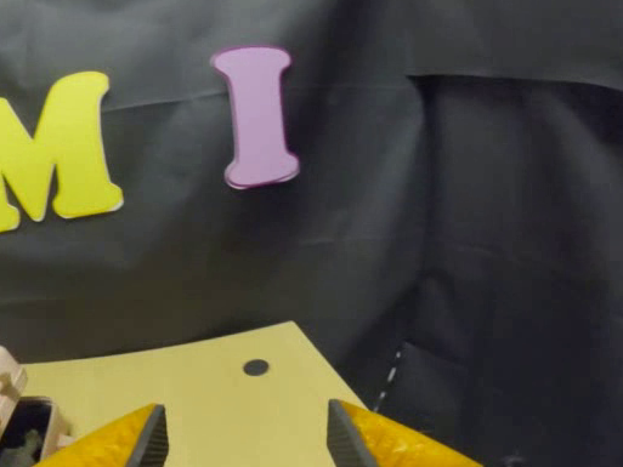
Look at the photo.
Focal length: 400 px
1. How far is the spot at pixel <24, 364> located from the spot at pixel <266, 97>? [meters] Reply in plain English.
Estimated: 0.881 m.
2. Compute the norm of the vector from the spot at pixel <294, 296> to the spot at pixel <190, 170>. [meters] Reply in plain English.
Approximately 0.403 m.
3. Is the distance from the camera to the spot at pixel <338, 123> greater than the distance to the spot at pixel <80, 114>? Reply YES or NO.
YES
